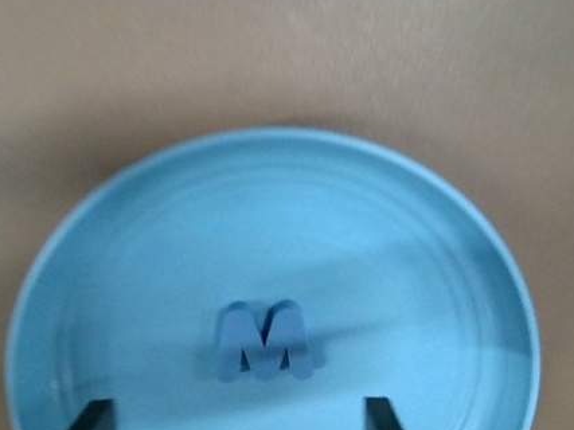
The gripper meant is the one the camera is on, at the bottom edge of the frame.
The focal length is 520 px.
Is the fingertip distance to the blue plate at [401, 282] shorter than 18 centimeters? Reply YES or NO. YES
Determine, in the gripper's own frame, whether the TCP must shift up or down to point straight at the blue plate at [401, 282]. up
